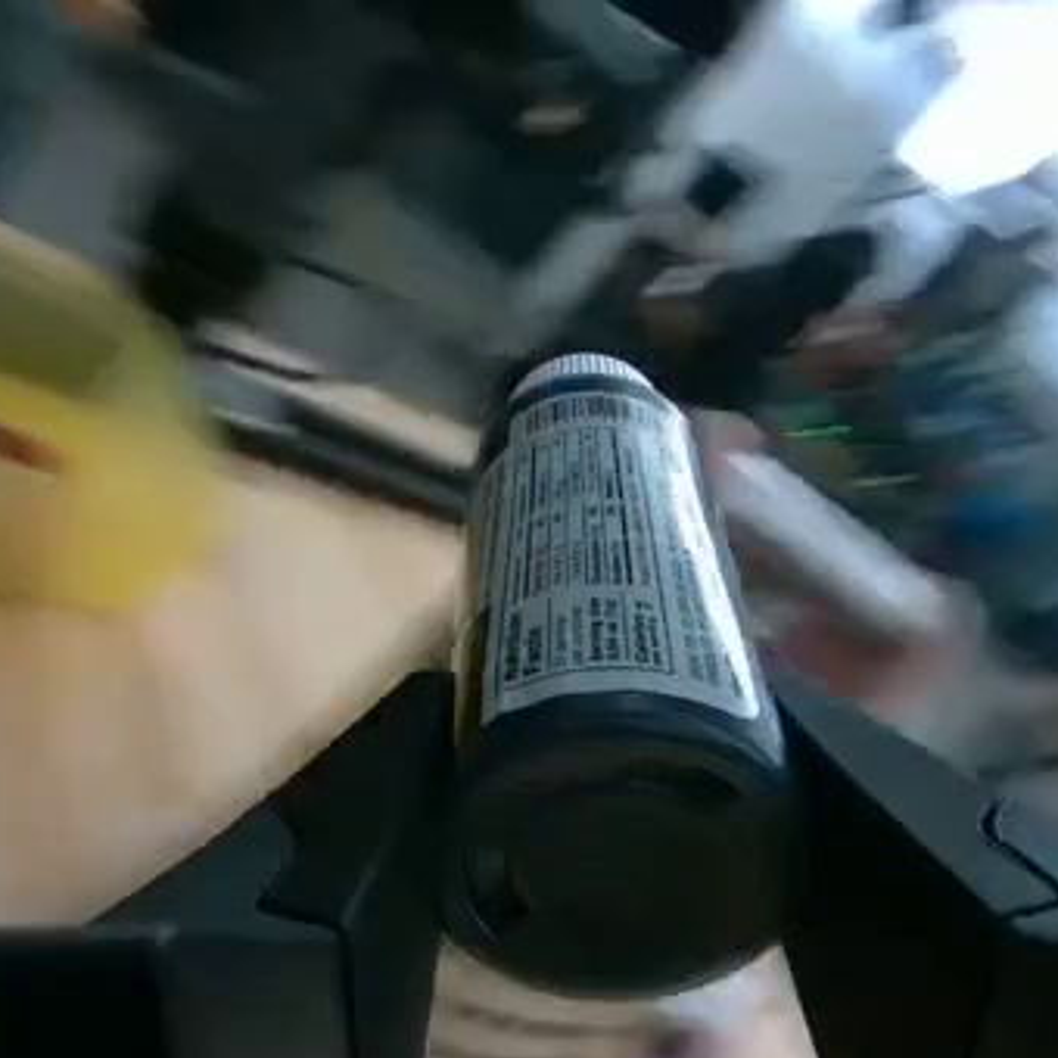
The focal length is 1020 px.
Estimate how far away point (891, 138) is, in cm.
370.1
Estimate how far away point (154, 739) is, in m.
0.415
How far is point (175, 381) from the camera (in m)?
0.513
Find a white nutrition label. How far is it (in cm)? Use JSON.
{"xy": [602, 589], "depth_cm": 9.8}
